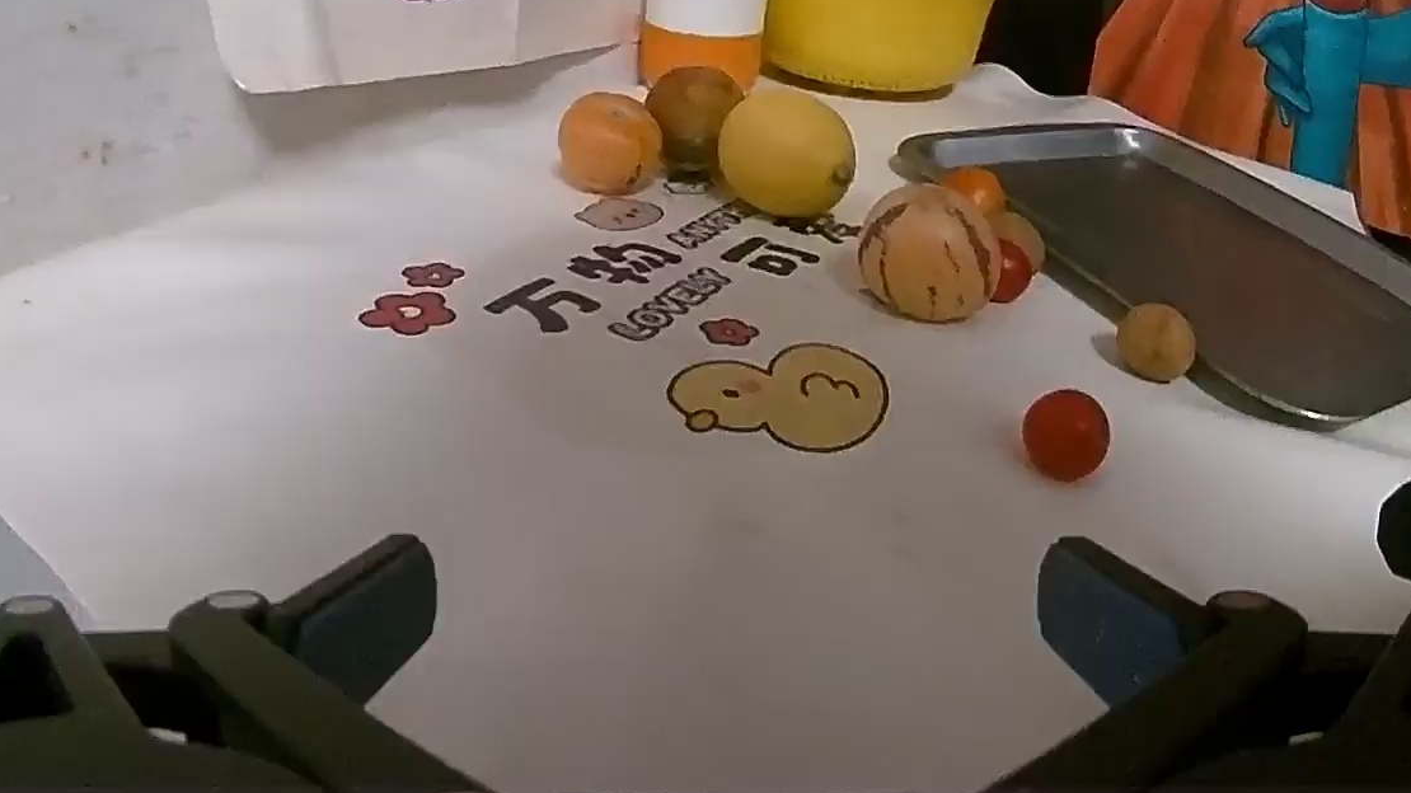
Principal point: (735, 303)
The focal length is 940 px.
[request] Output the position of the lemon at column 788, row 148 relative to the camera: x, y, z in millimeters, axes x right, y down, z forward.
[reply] 21, -71, 388
